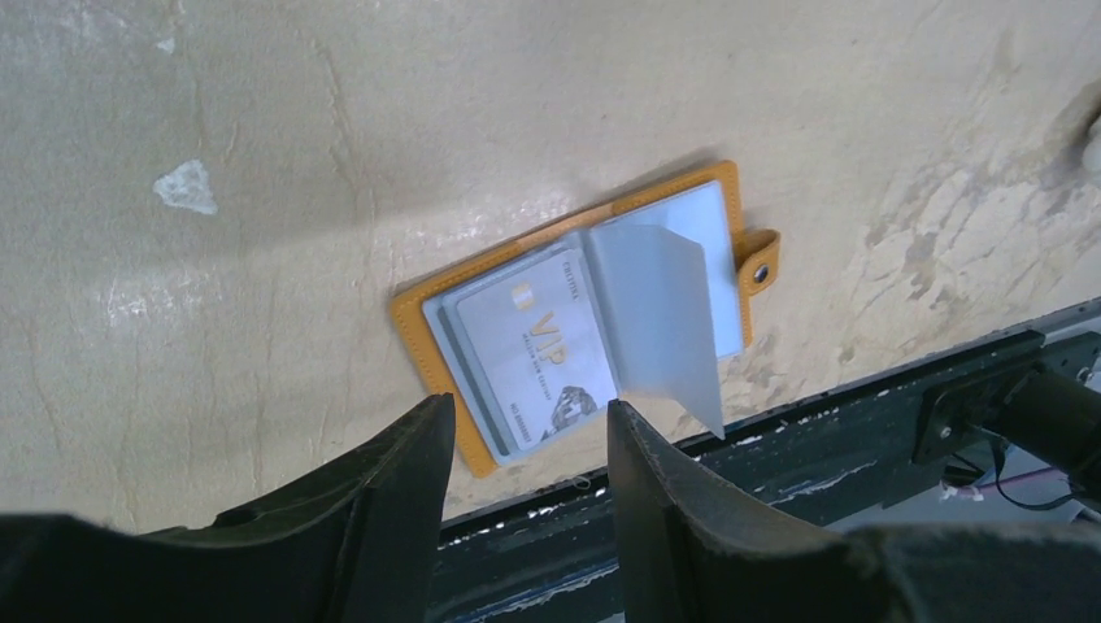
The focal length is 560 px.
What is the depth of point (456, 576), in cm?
29.7
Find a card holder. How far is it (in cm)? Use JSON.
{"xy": [662, 256], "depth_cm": 22.8}
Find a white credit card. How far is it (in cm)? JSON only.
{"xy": [529, 317], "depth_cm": 23.4}
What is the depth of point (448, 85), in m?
0.194
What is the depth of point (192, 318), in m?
0.194
